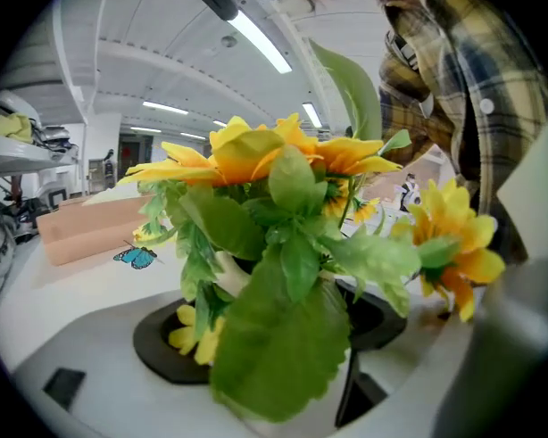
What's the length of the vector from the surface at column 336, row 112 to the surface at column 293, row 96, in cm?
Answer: roughly 120.3 cm
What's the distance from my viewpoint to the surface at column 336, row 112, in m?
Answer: Maybe 2.719 m.
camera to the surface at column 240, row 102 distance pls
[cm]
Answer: I'd estimate 268.9 cm.
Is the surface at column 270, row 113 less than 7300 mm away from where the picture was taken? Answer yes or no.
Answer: yes
